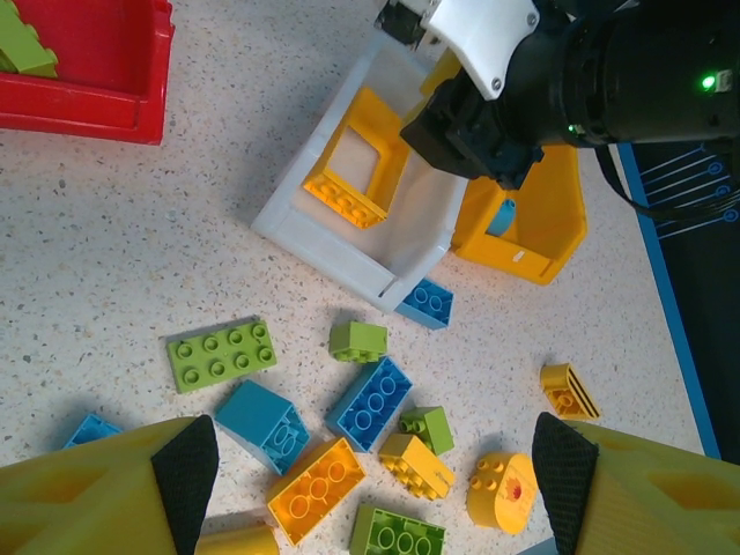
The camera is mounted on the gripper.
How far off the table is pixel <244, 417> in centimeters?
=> 2.3 centimetres
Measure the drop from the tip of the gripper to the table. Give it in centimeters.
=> 21.8 centimetres
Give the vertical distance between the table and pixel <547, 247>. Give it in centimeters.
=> 3.9 centimetres
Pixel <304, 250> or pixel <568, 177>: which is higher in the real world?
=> Pixel <568, 177>
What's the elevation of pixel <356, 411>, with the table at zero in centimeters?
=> 2.2 centimetres
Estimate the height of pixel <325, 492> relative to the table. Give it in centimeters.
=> 2.1 centimetres
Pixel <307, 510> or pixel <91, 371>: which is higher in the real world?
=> Pixel <307, 510>
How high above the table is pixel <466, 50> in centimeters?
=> 18.5 centimetres
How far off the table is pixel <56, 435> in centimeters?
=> 0.0 centimetres
